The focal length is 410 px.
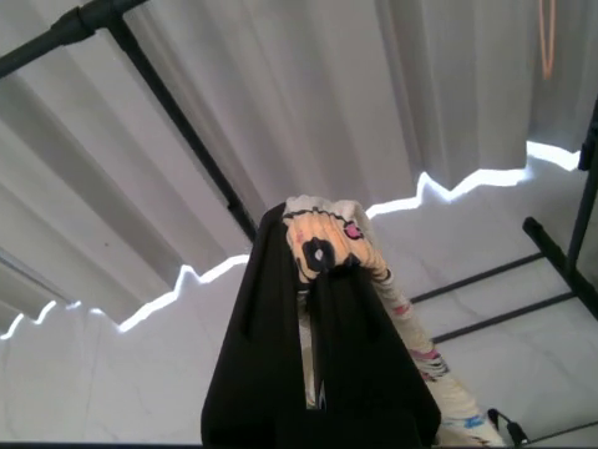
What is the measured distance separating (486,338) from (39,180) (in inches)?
54.26

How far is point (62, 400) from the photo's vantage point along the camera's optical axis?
144.7cm

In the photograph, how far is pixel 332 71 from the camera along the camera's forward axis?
1.107m

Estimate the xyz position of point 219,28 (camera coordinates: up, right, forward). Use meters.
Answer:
(0.473, -0.192, 0.970)

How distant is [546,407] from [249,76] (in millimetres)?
1123

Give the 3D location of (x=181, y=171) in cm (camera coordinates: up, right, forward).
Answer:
(16.4, -36.7, 124.3)

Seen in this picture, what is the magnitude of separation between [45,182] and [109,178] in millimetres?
182

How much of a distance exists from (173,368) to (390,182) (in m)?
0.994

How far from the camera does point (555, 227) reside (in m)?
1.337

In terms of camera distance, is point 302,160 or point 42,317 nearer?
point 302,160

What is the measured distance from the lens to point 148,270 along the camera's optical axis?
153.0cm

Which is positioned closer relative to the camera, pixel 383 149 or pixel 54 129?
pixel 54 129

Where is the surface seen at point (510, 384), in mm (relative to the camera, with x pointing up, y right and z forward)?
(-419, 548, 1117)

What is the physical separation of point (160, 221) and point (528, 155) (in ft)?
4.275

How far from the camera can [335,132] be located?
1.247 metres

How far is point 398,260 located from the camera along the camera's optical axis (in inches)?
55.88

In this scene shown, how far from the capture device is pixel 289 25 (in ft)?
3.280

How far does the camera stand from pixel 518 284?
1.270m

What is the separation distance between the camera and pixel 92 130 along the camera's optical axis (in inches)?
42.67

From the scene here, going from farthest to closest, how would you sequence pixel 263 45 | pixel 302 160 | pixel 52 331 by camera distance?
1. pixel 52 331
2. pixel 302 160
3. pixel 263 45

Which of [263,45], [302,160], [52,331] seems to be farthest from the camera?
[52,331]

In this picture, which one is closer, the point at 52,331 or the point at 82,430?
the point at 82,430

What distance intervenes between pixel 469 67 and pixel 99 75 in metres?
0.984
